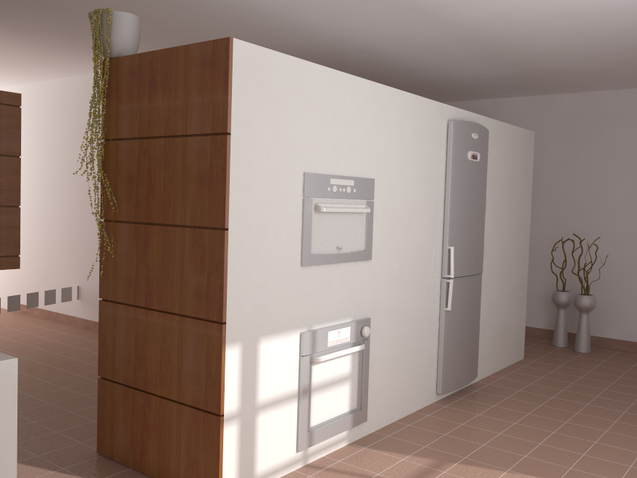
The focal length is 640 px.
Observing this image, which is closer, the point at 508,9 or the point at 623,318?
the point at 508,9

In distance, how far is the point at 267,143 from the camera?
289 centimetres

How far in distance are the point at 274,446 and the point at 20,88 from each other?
5670 mm

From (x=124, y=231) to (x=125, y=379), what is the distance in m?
0.73

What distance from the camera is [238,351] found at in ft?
9.25

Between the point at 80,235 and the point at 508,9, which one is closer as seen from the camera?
the point at 508,9

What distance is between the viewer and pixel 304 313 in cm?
317

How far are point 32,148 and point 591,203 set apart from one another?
5.82 metres

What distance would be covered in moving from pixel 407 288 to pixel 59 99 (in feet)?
14.7

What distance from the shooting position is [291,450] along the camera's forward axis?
3157 mm

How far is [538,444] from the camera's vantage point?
3612 mm

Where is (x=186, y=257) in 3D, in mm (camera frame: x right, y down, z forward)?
(-586, 81, 2868)

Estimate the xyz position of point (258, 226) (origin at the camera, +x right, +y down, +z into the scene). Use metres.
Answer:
(-0.27, -0.05, 2.87)

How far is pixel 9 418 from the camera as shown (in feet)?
6.77

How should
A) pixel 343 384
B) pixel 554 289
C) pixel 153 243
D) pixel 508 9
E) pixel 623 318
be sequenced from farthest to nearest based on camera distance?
pixel 554 289 → pixel 623 318 → pixel 508 9 → pixel 343 384 → pixel 153 243

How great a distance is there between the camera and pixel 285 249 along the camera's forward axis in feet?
9.94

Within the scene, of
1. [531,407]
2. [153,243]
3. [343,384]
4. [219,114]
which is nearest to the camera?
[219,114]

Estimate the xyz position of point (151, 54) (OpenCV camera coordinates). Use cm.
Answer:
(-77, -85, 298)

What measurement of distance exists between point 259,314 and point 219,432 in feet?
1.75

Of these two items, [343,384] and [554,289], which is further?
[554,289]

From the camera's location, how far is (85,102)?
631 cm

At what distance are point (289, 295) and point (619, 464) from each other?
6.48ft

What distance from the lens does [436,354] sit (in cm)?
433
